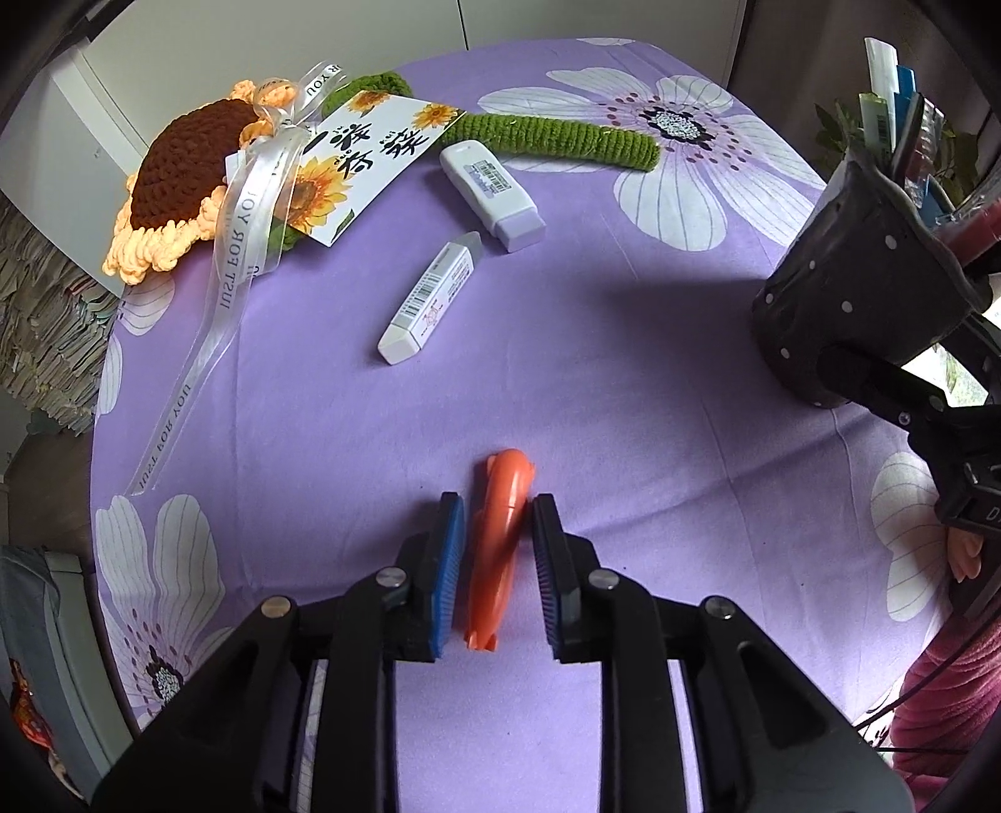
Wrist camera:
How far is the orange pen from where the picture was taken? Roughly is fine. 11 cm
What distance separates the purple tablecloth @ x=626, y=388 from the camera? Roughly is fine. 14 cm
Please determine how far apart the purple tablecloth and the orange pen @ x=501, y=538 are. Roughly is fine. 7 cm
